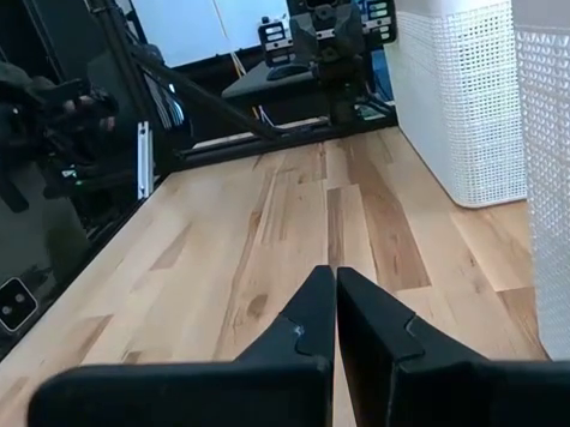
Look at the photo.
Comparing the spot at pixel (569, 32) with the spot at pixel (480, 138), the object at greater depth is the spot at pixel (480, 138).
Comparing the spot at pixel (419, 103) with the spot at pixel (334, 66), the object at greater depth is the spot at pixel (334, 66).
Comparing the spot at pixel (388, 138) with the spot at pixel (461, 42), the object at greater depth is the spot at pixel (388, 138).
